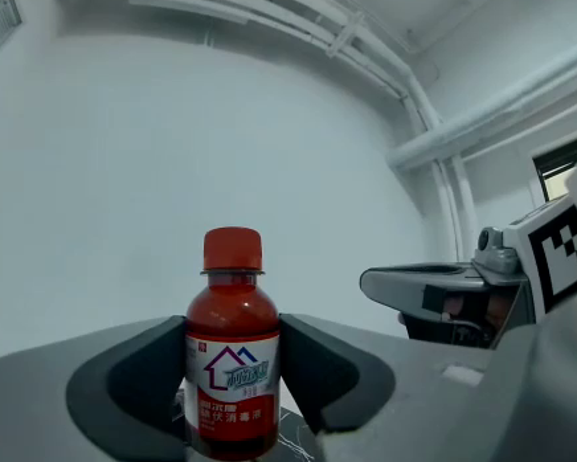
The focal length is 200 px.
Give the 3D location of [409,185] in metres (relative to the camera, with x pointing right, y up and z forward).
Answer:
(1.193, 0.409, 1.878)

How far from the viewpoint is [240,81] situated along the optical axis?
3.408 feet

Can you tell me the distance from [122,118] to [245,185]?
0.686 m

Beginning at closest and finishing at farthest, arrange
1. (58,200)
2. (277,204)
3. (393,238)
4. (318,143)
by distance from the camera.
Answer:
(58,200), (277,204), (318,143), (393,238)

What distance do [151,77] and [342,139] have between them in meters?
1.331

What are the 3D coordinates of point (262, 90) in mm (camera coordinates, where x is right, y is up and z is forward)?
(-125, 913, 1121)

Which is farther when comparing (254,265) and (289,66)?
(289,66)

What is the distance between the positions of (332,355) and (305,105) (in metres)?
1.553

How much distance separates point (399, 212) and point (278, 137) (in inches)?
47.08

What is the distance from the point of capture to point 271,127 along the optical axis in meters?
1.089

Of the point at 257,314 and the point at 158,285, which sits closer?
the point at 257,314

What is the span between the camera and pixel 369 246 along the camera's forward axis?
1357 millimetres

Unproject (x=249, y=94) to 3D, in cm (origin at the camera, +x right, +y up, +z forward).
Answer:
(-20.2, 84.0, 105.3)

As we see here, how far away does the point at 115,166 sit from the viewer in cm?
58.6

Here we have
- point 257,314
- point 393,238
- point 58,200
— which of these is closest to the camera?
point 257,314

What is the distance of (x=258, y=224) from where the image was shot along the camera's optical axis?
92.8 centimetres

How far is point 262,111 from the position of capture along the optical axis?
1.078 m

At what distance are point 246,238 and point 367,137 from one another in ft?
6.190

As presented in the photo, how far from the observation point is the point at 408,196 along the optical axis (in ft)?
5.966

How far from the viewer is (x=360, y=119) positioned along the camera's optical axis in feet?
5.453

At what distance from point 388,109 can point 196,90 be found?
2.083 metres

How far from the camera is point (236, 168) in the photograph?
2.982 feet
